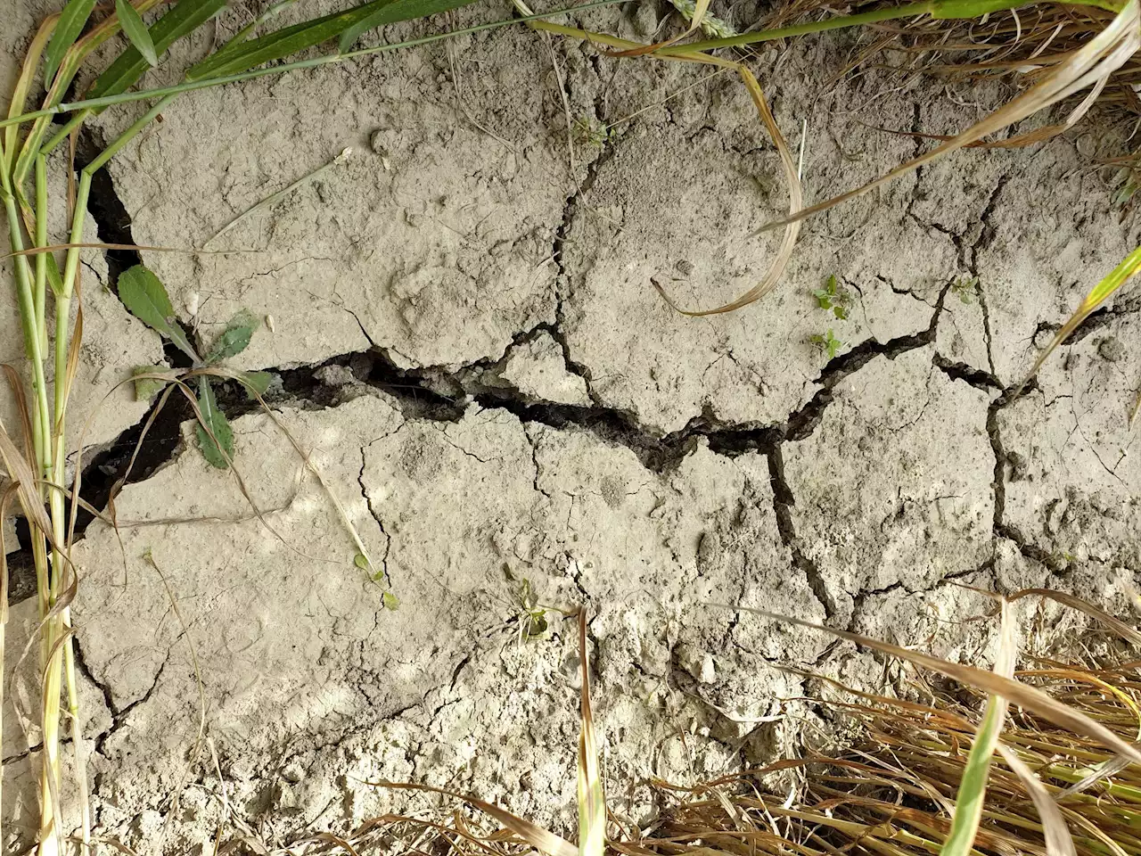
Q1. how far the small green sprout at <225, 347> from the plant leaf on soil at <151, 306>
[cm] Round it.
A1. approx. 3 cm

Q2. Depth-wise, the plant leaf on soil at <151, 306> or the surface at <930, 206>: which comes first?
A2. the plant leaf on soil at <151, 306>

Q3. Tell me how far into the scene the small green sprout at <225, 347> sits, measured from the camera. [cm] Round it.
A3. approx. 47 cm

